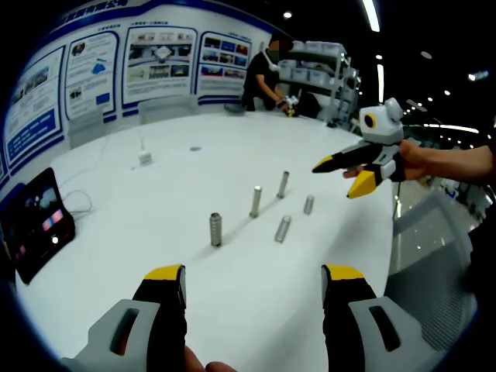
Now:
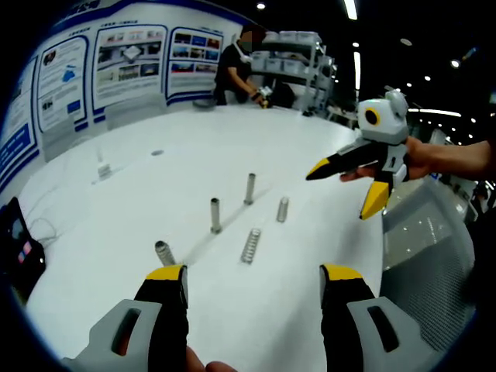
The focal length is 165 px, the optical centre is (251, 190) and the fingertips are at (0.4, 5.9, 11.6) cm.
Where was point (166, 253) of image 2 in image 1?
[218, 223]
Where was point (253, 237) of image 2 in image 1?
[285, 223]
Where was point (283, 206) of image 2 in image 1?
[309, 202]
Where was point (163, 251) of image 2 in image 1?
[216, 221]
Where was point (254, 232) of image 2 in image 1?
[286, 219]
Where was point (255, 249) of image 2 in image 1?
[287, 232]
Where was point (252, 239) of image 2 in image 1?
[284, 224]
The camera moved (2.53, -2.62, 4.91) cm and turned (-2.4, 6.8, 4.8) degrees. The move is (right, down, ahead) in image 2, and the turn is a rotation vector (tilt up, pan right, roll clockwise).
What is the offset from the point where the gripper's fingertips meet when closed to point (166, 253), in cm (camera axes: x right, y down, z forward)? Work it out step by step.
Match in image 1: (218, 223)
Lens distortion: too large to triangulate
Depth by eye ≈ 13.9 cm
Right of the camera ≈ -8.4 cm
Down from the camera ≈ 6.2 cm
Offset = (right, down, depth) - fingertips = (-8.4, 6.2, 13.9) - (0.4, 5.9, 11.6) = (-8.8, 0.3, 2.3) cm
Would closing now pinch that exact spot? no
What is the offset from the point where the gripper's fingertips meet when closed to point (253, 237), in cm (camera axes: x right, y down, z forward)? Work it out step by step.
Match in image 1: (285, 223)
Lens distortion: small
Corrected for the turn = (285, 223) rotated by (2.4, -6.8, -4.8) degrees = (267, 213)
Shift in y = 213 - 237 = -24 px
Pixels from centre = 213 - 190 = 23 px
Depth = (focal length × move down - pixels from centre × move ahead) / shift = (165 × (-2.62) - 23 × 4.91) / (-24) = (-432.3 - 112.93) / (-24) = -545.23 / (-24) = 22.7 cm
Right of the camera ≈ 0.4 cm
Down from the camera ≈ 6.7 cm
Offset = (right, down, depth) - fingertips = (0.4, 6.7, 22.7) - (0.4, 5.9, 11.6) = (0.0, 0.8, 11.1) cm
Would closing now pinch that exact spot? no
